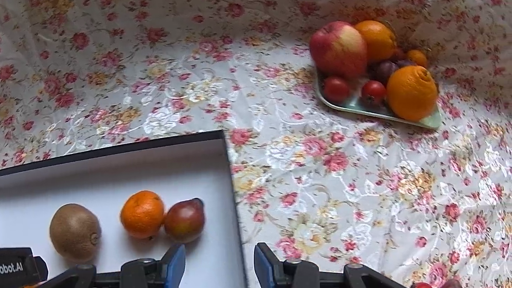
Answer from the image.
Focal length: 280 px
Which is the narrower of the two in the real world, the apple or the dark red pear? The dark red pear.
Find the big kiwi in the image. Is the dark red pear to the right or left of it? Right.
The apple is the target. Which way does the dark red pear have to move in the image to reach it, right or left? Right.
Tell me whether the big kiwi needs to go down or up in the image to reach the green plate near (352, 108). Up.
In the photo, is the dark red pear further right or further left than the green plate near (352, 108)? Left.
